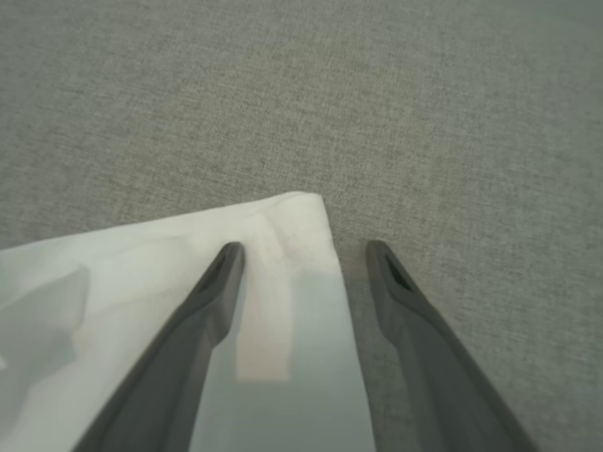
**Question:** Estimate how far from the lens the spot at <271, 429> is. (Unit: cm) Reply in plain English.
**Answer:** Seen from the camera, the spot at <271, 429> lies at a depth of 8.7 cm.

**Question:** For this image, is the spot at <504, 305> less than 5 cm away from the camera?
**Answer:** No

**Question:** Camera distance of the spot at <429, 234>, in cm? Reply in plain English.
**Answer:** The estimated depth of the spot at <429, 234> from the camera is 10.9 cm.

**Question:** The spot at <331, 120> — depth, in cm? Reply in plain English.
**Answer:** The spot at <331, 120> has a depth from the camera of 12.1 cm.

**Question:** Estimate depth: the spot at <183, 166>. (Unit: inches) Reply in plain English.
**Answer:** The camera sees the spot at <183, 166> at a depth of 4.4 in.

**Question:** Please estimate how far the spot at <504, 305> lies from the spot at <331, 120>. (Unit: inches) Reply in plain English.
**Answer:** The 3D distance between the spot at <504, 305> and the spot at <331, 120> comes to 3.5 in.

